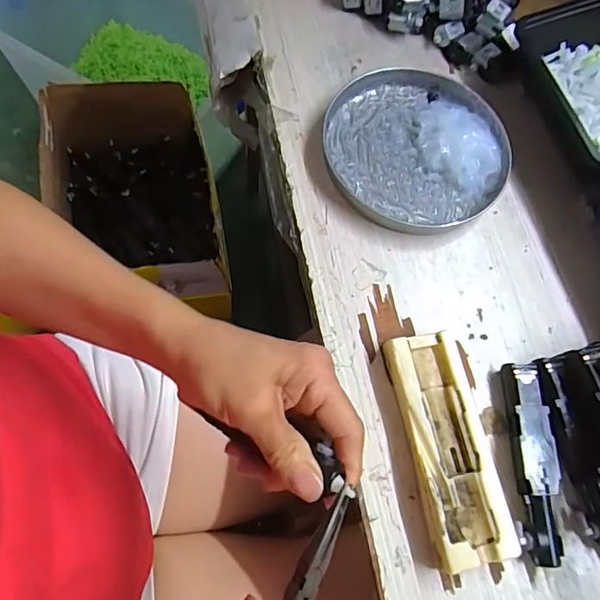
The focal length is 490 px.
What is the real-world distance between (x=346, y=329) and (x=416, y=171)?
0.479 ft

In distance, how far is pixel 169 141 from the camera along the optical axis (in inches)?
32.80

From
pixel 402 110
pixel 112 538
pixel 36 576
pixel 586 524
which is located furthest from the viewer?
pixel 402 110

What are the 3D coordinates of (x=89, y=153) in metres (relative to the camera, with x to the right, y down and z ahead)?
(-0.357, -0.249, 0.828)

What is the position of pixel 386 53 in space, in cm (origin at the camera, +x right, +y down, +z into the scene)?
(7.7, -21.7, 43.2)

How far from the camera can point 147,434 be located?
0.40 m

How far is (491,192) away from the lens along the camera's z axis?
0.38 metres

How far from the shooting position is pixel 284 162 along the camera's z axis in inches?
14.99

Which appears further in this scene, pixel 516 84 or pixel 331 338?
pixel 516 84

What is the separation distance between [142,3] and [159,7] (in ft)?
0.18

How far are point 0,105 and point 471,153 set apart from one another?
47.32 inches

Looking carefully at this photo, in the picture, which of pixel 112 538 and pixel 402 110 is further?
pixel 402 110

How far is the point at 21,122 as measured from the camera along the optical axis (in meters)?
1.17

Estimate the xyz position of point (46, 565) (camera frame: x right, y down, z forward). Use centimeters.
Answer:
(-14.6, 15.3, 28.2)

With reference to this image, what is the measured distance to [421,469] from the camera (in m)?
0.29

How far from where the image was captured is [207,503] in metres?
0.44

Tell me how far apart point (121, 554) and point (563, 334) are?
349 mm

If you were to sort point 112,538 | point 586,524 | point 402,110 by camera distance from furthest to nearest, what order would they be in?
point 402,110
point 112,538
point 586,524

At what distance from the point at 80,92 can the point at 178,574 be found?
2.161ft

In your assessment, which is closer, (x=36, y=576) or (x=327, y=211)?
(x=36, y=576)

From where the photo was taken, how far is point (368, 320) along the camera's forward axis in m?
0.34

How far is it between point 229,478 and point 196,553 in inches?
2.66

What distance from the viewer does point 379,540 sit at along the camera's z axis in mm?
297
